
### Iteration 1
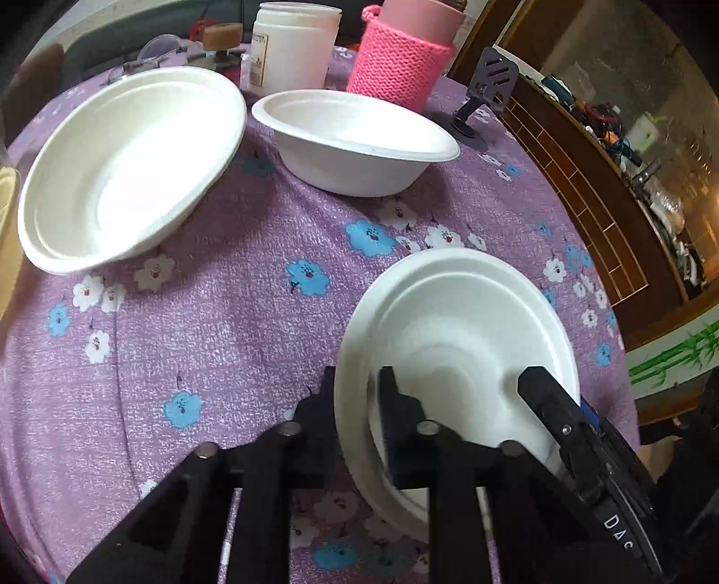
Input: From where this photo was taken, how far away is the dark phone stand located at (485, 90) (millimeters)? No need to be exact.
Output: 225 millimetres.
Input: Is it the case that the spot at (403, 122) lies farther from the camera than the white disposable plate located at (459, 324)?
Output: Yep.
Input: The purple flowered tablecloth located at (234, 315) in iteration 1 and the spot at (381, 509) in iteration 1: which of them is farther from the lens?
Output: The purple flowered tablecloth located at (234, 315) in iteration 1.

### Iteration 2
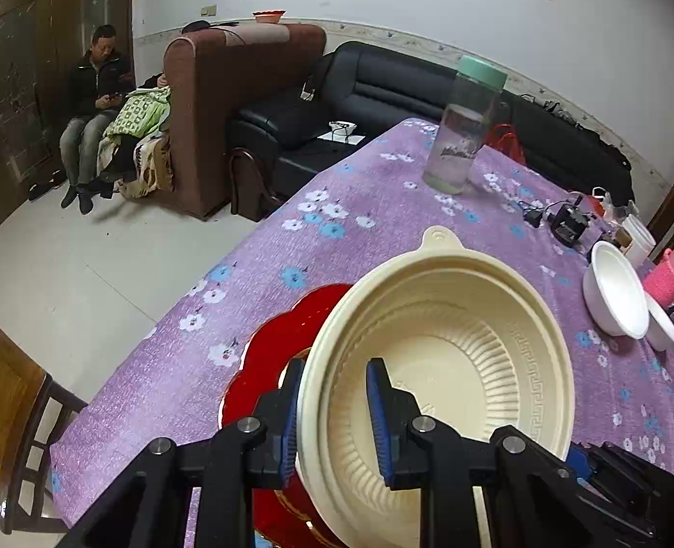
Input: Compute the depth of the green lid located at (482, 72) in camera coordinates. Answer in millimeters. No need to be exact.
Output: 278 millimetres.
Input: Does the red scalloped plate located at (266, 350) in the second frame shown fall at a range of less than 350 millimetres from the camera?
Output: Yep.
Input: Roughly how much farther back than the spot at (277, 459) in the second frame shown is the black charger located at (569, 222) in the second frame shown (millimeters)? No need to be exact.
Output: 309 millimetres.

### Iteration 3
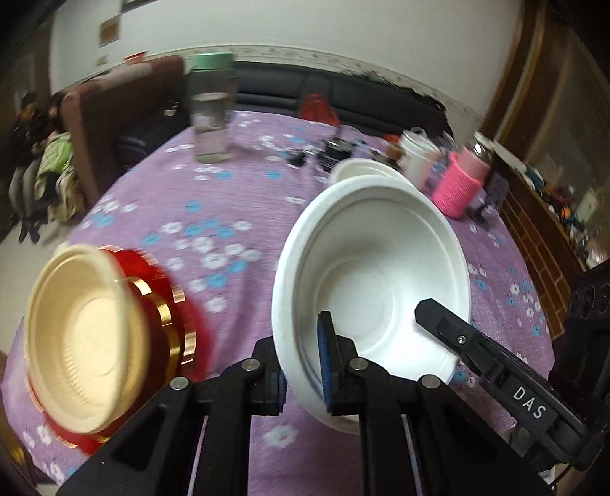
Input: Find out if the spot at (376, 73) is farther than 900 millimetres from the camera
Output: Yep.
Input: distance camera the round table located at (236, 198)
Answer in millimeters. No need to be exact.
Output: 331 millimetres.
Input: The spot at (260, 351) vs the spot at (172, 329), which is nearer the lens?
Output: The spot at (260, 351).
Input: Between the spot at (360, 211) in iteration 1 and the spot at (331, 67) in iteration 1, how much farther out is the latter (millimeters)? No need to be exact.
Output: 122 millimetres.
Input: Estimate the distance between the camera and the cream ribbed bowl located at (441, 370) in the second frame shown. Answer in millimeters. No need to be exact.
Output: 149 millimetres.
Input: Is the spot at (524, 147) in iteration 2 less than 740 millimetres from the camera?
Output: Nope.
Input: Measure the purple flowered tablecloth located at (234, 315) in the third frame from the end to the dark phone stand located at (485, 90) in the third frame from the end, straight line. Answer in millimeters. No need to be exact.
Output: 342 millimetres.
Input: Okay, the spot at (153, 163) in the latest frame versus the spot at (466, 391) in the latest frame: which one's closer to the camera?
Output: The spot at (466, 391) in the latest frame.
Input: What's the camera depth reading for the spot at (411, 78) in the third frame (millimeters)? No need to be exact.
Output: 1157 millimetres.
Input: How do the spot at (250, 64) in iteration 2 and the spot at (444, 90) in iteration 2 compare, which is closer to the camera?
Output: The spot at (250, 64) in iteration 2.
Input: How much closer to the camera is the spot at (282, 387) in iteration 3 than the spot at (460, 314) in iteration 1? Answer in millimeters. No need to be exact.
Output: 67 millimetres.
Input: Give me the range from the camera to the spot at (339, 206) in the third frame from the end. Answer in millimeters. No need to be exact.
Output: 155 millimetres.
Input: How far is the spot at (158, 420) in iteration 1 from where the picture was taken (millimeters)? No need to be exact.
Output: 94 millimetres.
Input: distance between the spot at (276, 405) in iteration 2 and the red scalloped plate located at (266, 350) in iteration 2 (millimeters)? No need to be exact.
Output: 83 millimetres.
